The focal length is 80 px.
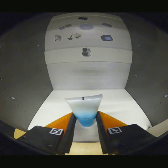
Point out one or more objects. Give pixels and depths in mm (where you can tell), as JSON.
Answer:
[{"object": "soft tube", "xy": [84, 105]}, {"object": "open cabinet", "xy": [16, 77]}, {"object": "white cross strip", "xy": [111, 55], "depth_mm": 275}, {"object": "cabinet floor", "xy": [118, 105], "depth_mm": 238}]

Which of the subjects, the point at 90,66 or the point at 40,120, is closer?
the point at 40,120

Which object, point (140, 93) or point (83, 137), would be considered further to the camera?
point (140, 93)

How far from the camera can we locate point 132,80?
10.84 inches

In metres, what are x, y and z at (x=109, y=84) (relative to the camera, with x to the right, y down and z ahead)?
(0.120, 0.000, 0.342)

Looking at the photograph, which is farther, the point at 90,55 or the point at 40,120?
the point at 90,55

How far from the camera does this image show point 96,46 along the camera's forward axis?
0.265m

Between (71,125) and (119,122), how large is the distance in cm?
6.9

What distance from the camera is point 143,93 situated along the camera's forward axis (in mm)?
202

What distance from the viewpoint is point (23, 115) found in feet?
0.489

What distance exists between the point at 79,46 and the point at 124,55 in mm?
185

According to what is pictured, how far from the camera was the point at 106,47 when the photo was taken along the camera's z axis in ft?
0.859

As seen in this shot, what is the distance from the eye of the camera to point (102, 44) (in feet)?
0.850

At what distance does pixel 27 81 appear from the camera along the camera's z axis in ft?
0.628

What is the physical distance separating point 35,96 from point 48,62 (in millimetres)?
174

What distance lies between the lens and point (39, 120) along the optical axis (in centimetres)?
18.2

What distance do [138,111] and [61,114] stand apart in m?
0.255

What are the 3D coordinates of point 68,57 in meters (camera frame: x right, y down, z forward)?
(-0.062, -0.123, 0.290)
